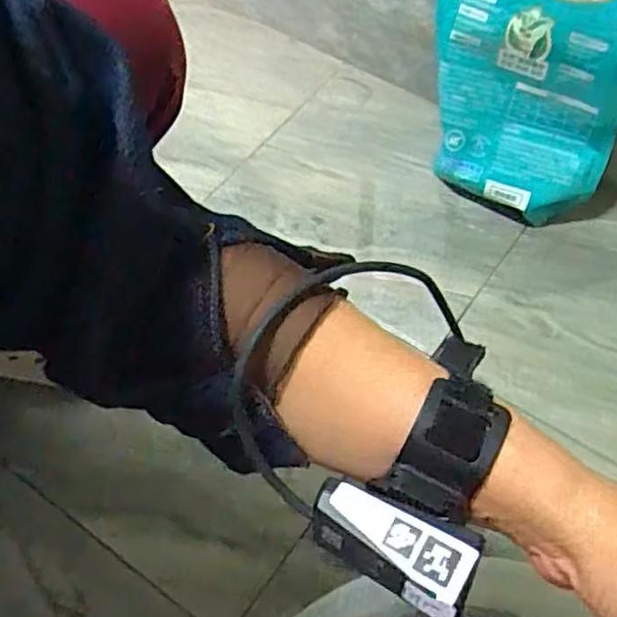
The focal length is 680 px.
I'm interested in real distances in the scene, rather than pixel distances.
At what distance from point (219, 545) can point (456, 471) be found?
324 mm

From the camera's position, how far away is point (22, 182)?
0.24 m

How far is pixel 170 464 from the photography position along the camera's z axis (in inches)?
22.61

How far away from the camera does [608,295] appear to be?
652mm

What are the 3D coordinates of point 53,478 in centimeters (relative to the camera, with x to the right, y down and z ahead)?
(-21.9, 14.7, 58.7)

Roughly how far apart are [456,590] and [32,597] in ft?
1.36

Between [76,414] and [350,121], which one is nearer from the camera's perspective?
[76,414]

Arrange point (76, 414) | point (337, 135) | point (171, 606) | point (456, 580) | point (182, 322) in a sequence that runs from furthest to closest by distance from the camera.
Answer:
point (337, 135), point (76, 414), point (171, 606), point (182, 322), point (456, 580)

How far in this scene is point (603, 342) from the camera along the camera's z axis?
0.62 m

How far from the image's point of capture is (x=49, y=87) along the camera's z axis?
9.43 inches

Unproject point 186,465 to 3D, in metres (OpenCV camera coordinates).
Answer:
(-0.102, 0.133, 0.570)

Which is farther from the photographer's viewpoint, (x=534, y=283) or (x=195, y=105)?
(x=195, y=105)

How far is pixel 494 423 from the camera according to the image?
0.897 feet

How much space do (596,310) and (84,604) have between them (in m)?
0.52

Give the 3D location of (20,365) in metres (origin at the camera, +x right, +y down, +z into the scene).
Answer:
(-0.252, 0.051, 0.605)

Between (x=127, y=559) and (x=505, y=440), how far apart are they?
0.39 meters

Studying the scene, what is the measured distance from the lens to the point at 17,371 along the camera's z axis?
0.61 meters

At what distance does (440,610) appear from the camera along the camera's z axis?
0.25 m

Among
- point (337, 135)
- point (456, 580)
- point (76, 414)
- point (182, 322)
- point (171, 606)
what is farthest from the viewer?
point (337, 135)

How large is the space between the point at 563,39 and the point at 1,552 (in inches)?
25.18

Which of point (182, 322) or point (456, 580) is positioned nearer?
point (456, 580)

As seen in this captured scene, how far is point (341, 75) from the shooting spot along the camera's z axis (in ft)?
2.81

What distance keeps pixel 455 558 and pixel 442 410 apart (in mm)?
58
